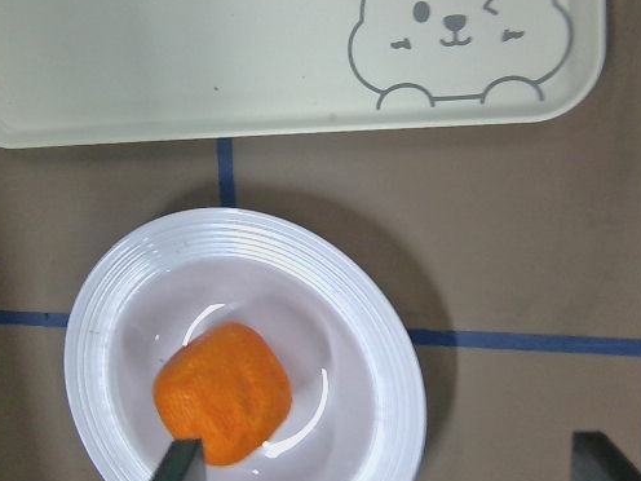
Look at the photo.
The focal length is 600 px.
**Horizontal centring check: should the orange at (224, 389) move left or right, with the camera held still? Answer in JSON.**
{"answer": "right"}

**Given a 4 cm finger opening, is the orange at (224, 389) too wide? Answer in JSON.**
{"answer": true}

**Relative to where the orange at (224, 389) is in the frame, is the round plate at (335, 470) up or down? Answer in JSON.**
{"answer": "down"}

